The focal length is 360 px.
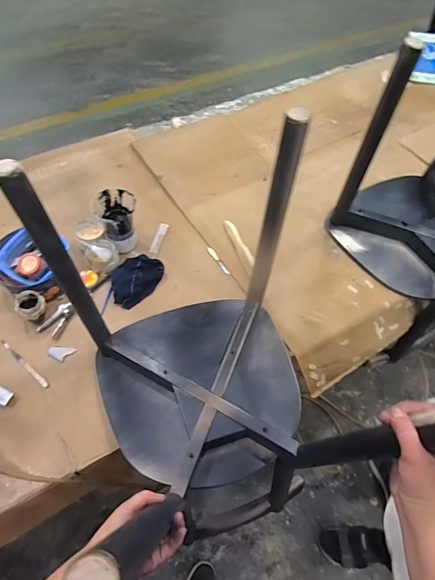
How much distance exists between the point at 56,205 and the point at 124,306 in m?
0.369

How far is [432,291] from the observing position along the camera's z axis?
38.94 inches

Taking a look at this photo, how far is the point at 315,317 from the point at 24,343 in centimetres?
72.0

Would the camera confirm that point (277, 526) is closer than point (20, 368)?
No

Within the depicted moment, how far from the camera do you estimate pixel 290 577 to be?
113.4 cm

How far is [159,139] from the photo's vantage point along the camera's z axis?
1.250 meters

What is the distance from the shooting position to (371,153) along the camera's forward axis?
0.880 m

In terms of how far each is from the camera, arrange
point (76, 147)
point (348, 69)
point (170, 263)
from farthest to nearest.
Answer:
1. point (348, 69)
2. point (76, 147)
3. point (170, 263)

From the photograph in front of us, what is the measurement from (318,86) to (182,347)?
1.226 meters

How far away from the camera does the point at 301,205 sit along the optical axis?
1.129 m

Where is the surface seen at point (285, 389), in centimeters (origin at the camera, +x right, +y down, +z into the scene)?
(14.5, 21.5, 77.8)

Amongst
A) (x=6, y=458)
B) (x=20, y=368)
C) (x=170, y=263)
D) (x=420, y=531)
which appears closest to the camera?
(x=420, y=531)

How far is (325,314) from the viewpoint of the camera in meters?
0.948

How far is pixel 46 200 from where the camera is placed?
1000 millimetres

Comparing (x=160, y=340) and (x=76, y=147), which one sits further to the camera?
(x=76, y=147)

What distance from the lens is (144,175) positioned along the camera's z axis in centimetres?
115.0

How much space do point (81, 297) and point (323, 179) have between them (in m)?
0.883

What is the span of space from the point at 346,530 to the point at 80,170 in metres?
1.415

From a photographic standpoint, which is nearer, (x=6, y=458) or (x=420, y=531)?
(x=420, y=531)

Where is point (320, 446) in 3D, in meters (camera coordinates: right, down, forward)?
(0.167, 0.257, 0.588)

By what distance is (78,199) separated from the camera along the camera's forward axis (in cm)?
105.6

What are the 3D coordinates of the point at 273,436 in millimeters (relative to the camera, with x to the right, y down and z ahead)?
(102, 272, 662)

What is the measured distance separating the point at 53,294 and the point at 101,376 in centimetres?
27.0
